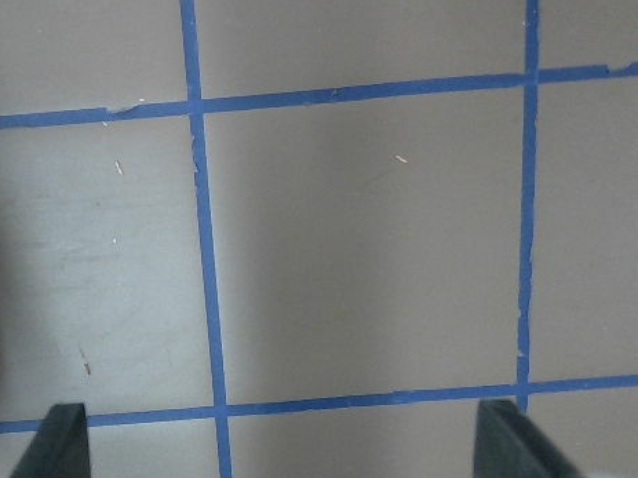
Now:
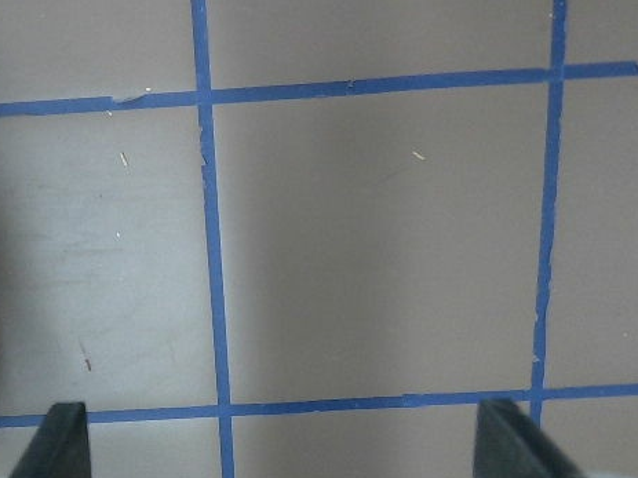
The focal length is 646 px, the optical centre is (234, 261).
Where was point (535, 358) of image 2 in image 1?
[519, 353]
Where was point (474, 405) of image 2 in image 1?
[468, 404]
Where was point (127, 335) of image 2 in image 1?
[125, 338]
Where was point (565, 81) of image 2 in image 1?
[540, 85]
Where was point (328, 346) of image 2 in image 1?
[320, 345]
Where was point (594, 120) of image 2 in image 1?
[569, 122]
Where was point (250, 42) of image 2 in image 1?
[238, 53]
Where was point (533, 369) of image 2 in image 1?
[518, 364]
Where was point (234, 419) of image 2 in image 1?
[231, 419]
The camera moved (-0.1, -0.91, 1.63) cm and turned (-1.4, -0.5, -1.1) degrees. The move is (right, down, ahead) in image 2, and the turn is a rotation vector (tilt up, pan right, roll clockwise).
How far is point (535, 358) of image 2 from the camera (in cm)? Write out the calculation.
Match in image 1: (519, 353)
Lens distortion: small
Corrected for the turn = (519, 353) rotated by (1.4, 0.5, 1.1) degrees = (523, 343)
Disparity in y = 343 - 358 = -15 px
Pixels from centre = 343 - 261 = 82 px
Depth = (focal length * move down - pixels from centre * move ahead) / disparity = (646 * (-0.91) - 82 * 1.63) / (-15) = (-587.86 - 133.66) / (-15) = -721.52 / (-15) = 48.1 cm
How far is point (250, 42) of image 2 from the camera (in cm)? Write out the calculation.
Match in image 1: (238, 53)
Lens distortion: small
Corrected for the turn = (238, 53) rotated by (1.4, 0.5, 1.1) degrees = (248, 36)
Disparity in y = 36 - 42 = -6 px, too small to triangulate
Estimated depth ~ 42.9 cm
